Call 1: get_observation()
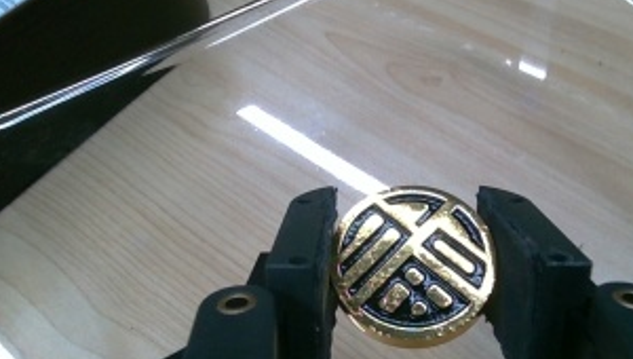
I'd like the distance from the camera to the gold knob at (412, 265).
Estimated at 8.2cm.
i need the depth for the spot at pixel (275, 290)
It's about 7.2cm away.
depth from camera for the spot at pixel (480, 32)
22.0cm, roughly.
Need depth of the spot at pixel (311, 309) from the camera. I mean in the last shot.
The spot at pixel (311, 309) sits about 7.2cm away.
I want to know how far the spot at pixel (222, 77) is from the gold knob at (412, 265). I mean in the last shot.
Straight line: 17.8cm.
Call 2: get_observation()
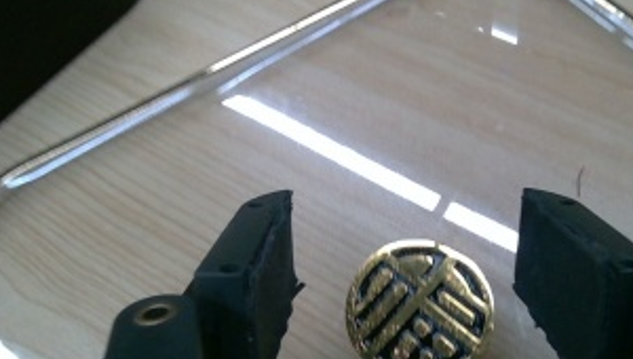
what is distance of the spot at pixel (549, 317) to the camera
Around 8.0cm.
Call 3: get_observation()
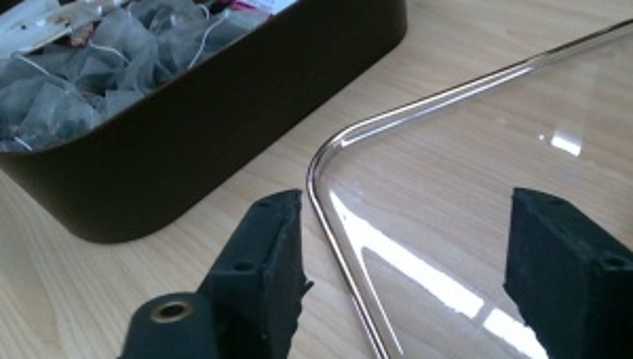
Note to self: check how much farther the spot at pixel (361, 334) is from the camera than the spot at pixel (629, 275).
Estimated 11.0cm.
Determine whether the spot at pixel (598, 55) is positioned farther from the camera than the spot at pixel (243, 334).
yes
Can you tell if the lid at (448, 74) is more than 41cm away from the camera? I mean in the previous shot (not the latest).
no
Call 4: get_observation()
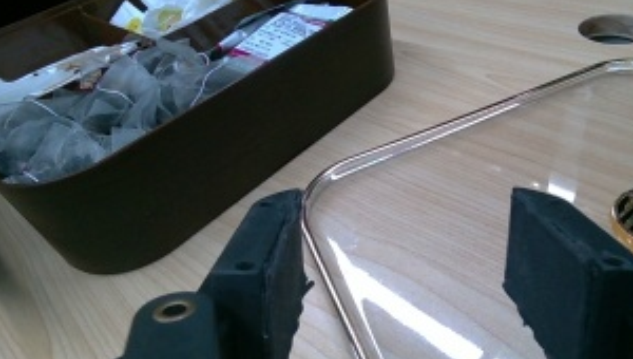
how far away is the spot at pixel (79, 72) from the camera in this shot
30.9cm or so.
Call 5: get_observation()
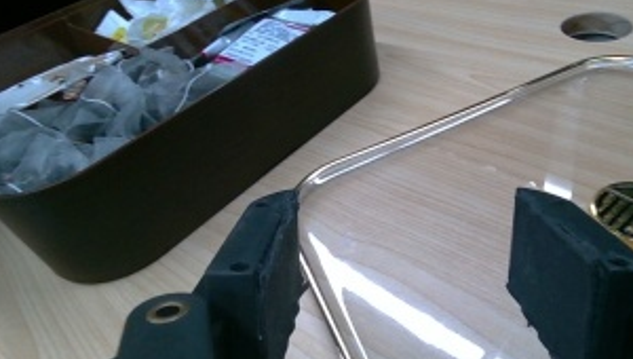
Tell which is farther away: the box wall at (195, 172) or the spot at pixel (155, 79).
The spot at pixel (155, 79), it's more distant.
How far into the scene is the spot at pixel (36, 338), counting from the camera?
Its depth is about 22.7cm.
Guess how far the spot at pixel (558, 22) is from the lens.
34.1cm or so.
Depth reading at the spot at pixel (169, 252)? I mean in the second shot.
The camera is 15.3cm from the spot at pixel (169, 252).
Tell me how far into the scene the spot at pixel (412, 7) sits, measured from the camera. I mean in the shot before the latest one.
41.6cm, roughly.
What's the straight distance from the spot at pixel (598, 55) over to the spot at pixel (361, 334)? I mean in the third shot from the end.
roughly 21.0cm
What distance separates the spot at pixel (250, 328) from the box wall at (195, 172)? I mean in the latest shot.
I'd say 18.1cm.
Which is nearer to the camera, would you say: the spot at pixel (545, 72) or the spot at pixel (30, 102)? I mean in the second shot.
It's the spot at pixel (545, 72).
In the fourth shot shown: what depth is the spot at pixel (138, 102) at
The spot at pixel (138, 102) sits about 25.9cm away.
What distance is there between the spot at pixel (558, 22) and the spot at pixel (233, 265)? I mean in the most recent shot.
That's roughly 36.2cm.
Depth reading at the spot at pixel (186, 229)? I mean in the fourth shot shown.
The spot at pixel (186, 229) sits about 24.6cm away.
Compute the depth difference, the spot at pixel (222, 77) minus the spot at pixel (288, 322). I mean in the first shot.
16.1cm, approximately.
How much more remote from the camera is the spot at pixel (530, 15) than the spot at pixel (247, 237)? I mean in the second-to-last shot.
My estimate is 27.8cm.
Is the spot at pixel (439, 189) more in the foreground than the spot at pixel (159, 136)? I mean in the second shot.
yes
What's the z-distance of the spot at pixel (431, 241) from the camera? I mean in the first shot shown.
8.3cm from the camera.
